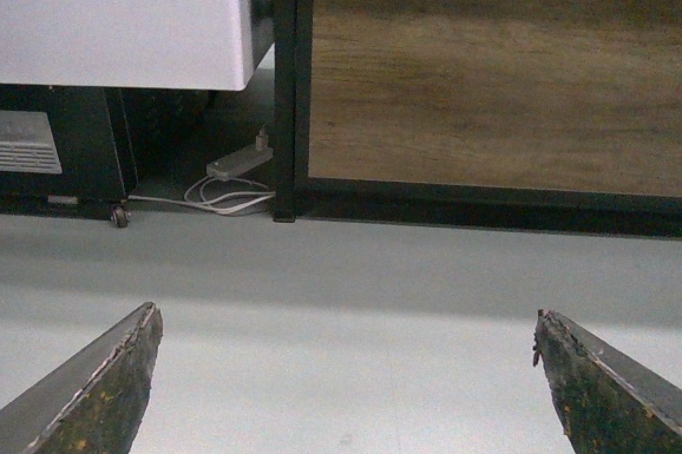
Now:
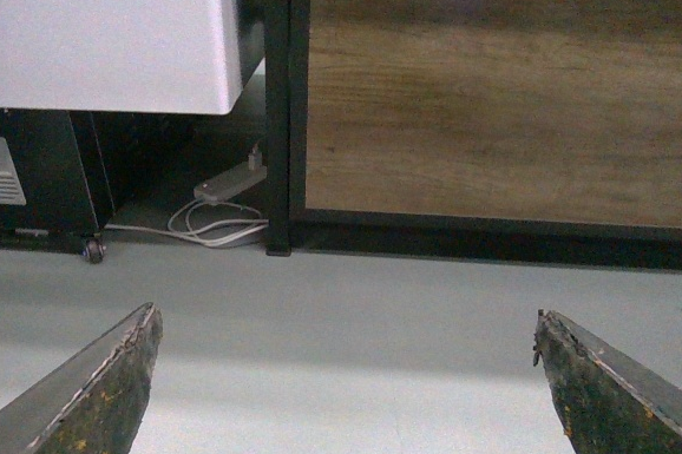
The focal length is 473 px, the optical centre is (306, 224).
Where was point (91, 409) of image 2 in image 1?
on the gripper
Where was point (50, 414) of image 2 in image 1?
on the gripper
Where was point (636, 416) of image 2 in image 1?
on the gripper
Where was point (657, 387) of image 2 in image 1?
on the gripper
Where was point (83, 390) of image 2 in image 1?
on the gripper
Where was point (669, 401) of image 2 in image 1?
on the gripper
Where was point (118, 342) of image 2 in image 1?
on the gripper
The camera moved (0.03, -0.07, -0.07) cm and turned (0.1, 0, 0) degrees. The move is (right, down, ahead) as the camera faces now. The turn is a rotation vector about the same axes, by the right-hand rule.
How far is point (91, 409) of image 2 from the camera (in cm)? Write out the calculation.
Match in image 1: it moves with the camera, so can't triangulate
Depth by eye ≈ 7.3 cm
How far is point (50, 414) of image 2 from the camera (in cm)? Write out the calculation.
Match in image 1: it moves with the camera, so can't triangulate
Depth by eye ≈ 6.6 cm
